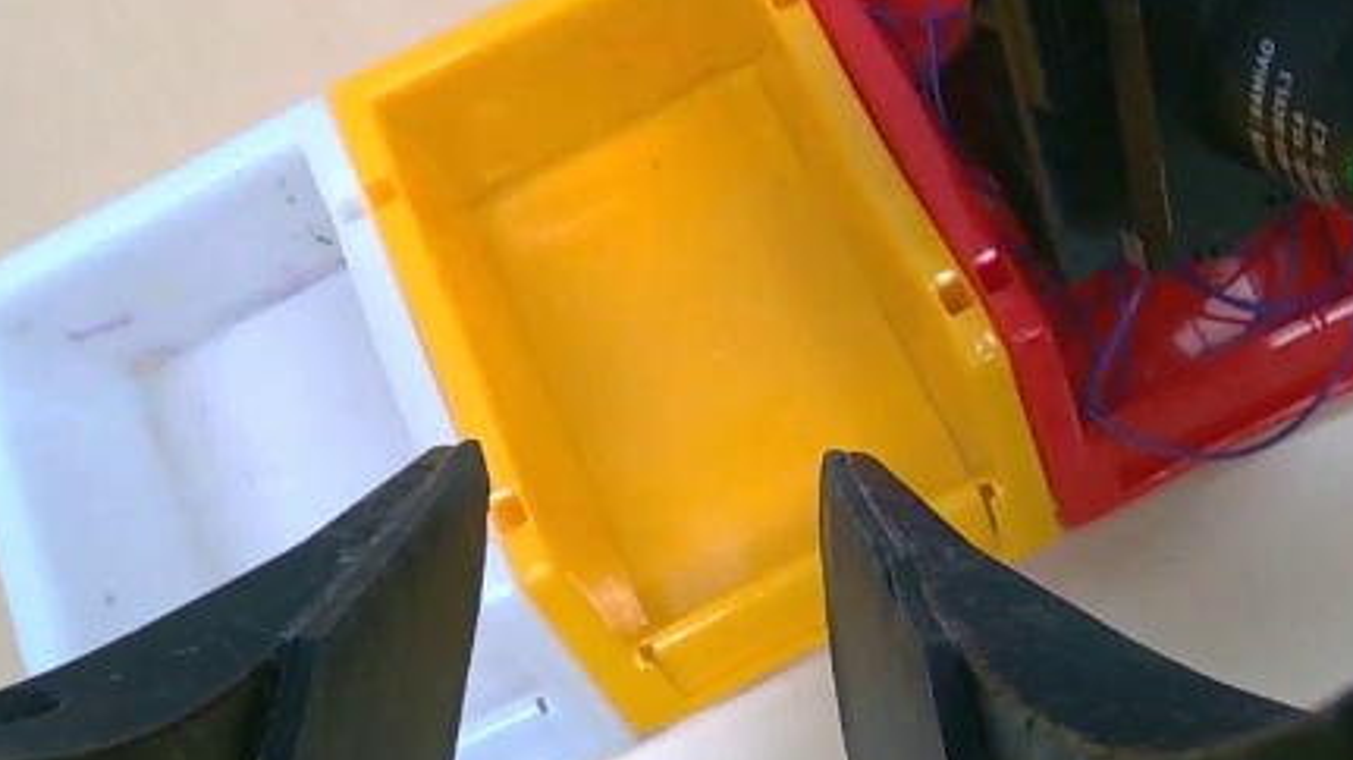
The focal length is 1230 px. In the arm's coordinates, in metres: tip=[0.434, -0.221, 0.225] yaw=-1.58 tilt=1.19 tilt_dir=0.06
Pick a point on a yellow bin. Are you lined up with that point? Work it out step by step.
Yellow bin: pixel (676, 274)
Going straight down, the gripper lands at: (787, 594)
Gap right in the picture ≈ -0.034 m
Gap up in the picture ≈ 0.099 m
Picture right, in the arm's axes = (cos(yaw), sin(yaw)) = (cos(-1.58), sin(-1.58)) = (-0.009, -1.000)
Picture up, in the arm's axes = (-sin(yaw), cos(yaw)) = (1.000, -0.009)
Move = gap right * picture right + gap up * picture up = -0.034 * (-0.009, -1.000) + 0.099 * (1.000, -0.009) = (0.099, 0.033) m
New position = tip + move = (0.434, -0.221) + (0.099, 0.033) = (0.533, -0.188) m
Length of the move = sqrt(0.099^2 + 0.033^2) = 0.104 m
Lined up (within 0.02 m)? 0.104 >= 0.02, so no
